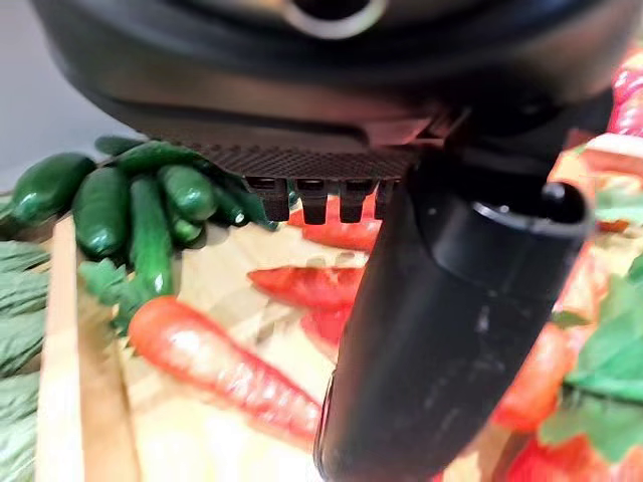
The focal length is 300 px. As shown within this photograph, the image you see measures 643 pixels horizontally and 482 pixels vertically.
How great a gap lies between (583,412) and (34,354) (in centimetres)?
28.2

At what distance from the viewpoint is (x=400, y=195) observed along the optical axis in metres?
0.06

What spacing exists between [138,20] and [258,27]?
0.051 ft

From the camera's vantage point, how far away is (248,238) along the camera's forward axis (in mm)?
303

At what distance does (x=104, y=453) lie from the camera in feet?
0.42

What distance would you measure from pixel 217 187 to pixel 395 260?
296 mm

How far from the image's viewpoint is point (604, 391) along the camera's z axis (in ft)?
0.34

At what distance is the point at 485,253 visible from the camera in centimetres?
5.1

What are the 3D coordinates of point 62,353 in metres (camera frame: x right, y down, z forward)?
(-0.137, 0.051, 0.154)

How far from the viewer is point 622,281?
0.485 ft

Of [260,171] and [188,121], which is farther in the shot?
[260,171]

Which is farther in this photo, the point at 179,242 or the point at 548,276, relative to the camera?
the point at 179,242

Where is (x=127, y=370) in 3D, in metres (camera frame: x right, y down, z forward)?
(-0.124, 0.070, 0.184)

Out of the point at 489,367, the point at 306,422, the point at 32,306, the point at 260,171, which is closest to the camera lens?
the point at 489,367

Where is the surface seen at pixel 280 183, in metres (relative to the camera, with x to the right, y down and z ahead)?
(-0.022, -0.028, 0.122)

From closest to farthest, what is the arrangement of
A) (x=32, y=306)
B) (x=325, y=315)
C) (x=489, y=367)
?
(x=489, y=367) < (x=325, y=315) < (x=32, y=306)

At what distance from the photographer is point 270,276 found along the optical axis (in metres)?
0.23

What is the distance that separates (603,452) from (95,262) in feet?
1.04

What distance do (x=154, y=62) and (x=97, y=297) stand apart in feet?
0.73

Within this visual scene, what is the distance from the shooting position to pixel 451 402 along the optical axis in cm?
7.0

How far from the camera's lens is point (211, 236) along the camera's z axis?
308 mm

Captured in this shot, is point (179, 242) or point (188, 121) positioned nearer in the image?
point (188, 121)

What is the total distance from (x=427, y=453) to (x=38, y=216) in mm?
367
